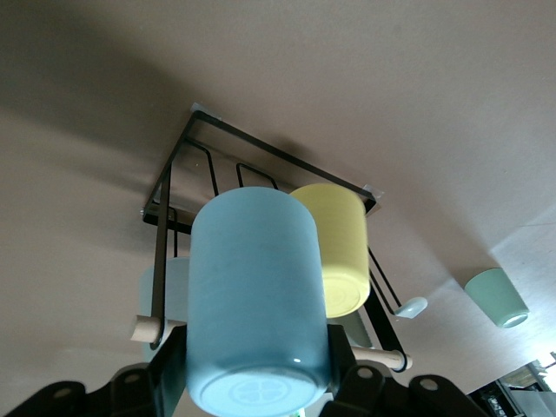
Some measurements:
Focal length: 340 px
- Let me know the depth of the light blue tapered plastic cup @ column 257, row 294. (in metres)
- 0.12 m or so.
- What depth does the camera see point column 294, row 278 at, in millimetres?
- 134 mm.
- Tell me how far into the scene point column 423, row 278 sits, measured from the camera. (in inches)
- I'd say 22 in.
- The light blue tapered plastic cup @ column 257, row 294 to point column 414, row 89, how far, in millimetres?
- Estimated: 285 mm.
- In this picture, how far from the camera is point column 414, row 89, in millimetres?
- Its depth is about 323 mm.
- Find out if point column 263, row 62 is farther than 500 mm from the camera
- No
